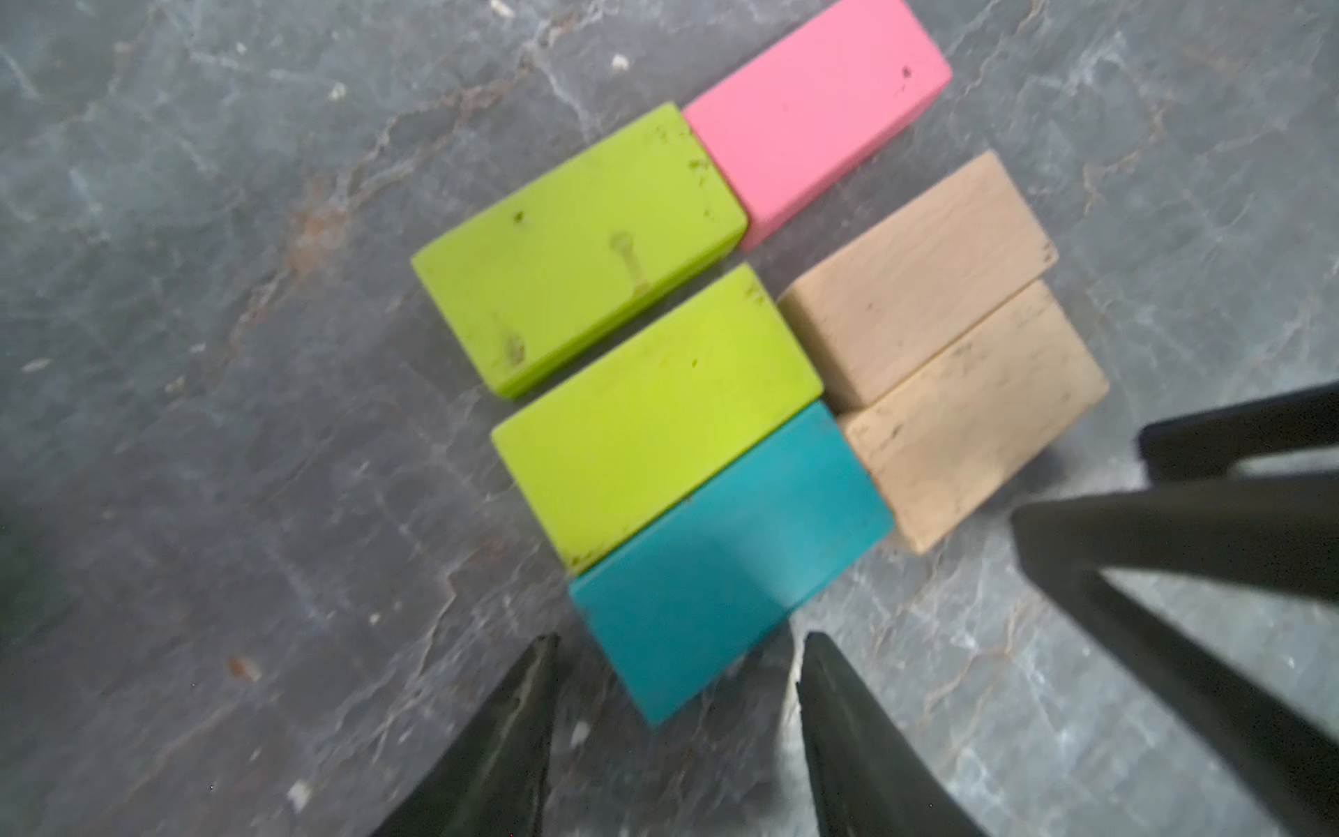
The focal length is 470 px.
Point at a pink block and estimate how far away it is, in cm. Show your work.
Location: (820, 100)
Edges: (768, 49), (853, 166)
Span in pixels = √((853 − 768)² + (166 − 49)²) = 145 px
Actual span ≈ 3.0 cm
Depth = focal length × actual span ÷ span in pixels = 470 × 3.0 ÷ 145 = 9.7 cm
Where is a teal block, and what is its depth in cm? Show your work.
Location: (708, 577)
Edges: (608, 658), (863, 468)
Span in pixels = √((863 − 608)² + (658 − 468)²) = 318 px
Actual span ≈ 6.0 cm
Depth = focal length × actual span ÷ span in pixels = 470 × 6.0 ÷ 318 = 8.9 cm
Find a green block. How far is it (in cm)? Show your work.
Location: (593, 242)
Edges: (454, 332), (714, 166)
Span in pixels = √((714 − 454)² + (332 − 166)²) = 308 px
Actual span ≈ 6.0 cm
Depth = focal length × actual span ÷ span in pixels = 470 × 6.0 ÷ 308 = 9.2 cm
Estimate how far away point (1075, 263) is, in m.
0.125
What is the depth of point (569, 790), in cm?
9.5
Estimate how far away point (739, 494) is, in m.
0.091
